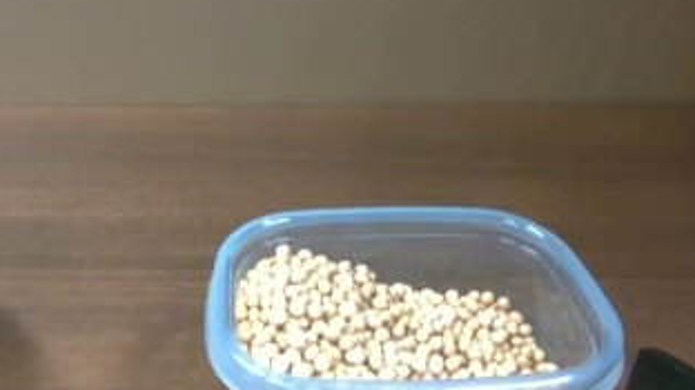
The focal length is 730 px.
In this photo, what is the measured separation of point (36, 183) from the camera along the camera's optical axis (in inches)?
19.22

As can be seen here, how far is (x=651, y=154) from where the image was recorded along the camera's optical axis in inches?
23.25

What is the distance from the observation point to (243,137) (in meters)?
0.573

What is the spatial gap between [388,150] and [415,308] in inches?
9.38

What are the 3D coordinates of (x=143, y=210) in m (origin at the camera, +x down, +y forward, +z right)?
(0.010, 0.470, -0.135)

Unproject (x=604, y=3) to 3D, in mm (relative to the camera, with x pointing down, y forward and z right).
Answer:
(-166, 631, 220)

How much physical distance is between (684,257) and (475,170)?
5.84 inches

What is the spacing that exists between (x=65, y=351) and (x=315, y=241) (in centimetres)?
13.8

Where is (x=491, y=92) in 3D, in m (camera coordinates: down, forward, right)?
(-0.093, 0.659, 0.127)

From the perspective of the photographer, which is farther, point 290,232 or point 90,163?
point 90,163

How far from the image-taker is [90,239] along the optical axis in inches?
17.29

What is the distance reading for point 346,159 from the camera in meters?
0.551

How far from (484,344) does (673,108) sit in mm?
436

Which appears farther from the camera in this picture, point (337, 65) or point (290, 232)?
point (337, 65)

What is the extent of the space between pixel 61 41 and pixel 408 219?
376 millimetres

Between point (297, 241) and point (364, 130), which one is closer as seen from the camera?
point (297, 241)

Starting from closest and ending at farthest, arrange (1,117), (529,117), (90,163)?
1. (90,163)
2. (1,117)
3. (529,117)

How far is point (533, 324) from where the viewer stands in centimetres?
34.9

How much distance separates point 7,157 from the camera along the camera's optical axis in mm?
519

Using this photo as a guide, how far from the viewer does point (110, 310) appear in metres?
0.385

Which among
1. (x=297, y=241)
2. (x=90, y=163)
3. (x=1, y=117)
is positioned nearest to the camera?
(x=297, y=241)

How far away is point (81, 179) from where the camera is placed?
498 millimetres

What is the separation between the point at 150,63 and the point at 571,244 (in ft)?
1.181
